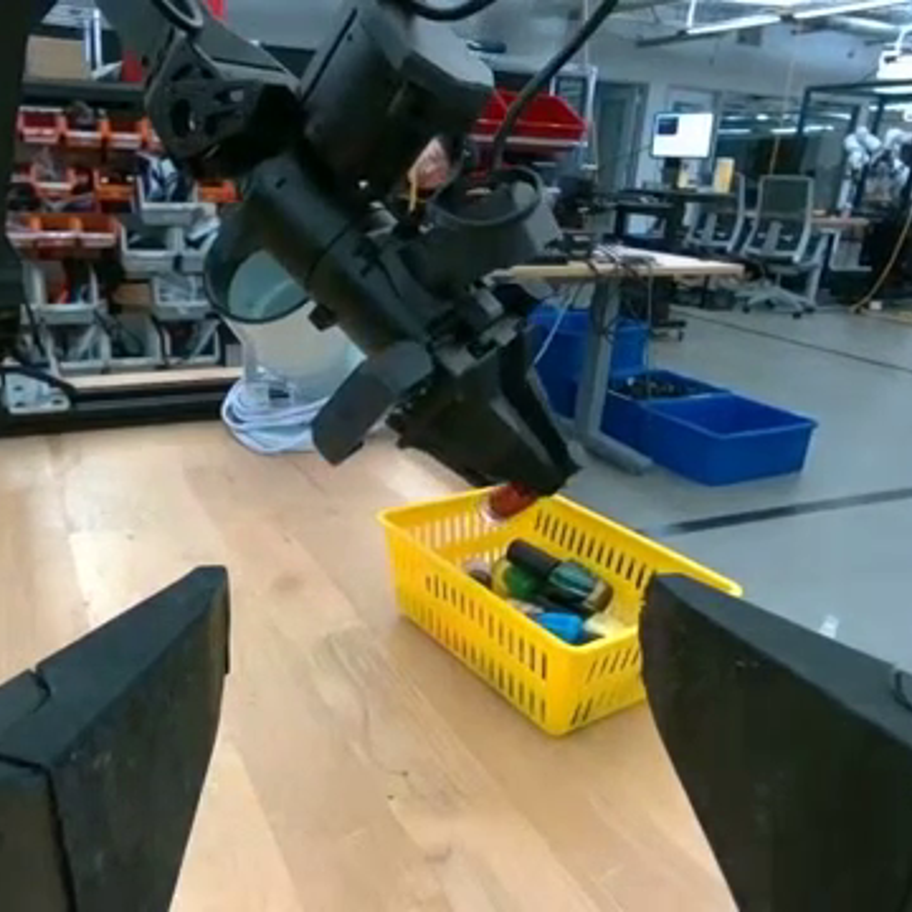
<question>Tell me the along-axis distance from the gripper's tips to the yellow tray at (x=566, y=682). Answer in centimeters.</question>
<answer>19.2 centimeters in the pointing direction.</answer>
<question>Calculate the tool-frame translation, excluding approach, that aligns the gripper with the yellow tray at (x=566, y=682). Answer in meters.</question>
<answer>Move 0.080 meters to the right and 0.151 meters down.</answer>
